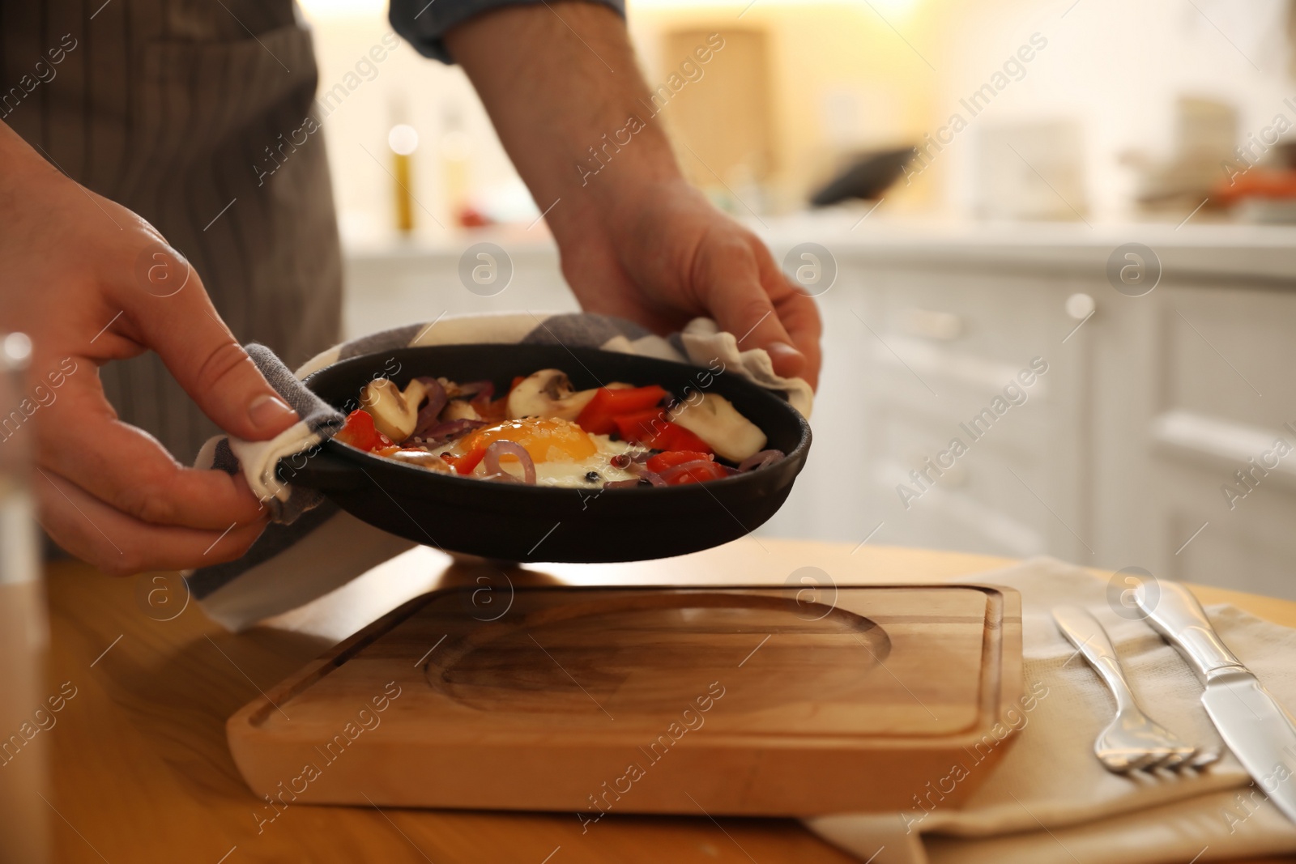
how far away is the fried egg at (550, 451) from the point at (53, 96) 353 mm
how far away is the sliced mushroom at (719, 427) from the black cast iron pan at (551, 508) 138 mm
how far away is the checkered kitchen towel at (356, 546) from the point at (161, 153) 275 mm
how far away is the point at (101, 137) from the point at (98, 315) 277 mm
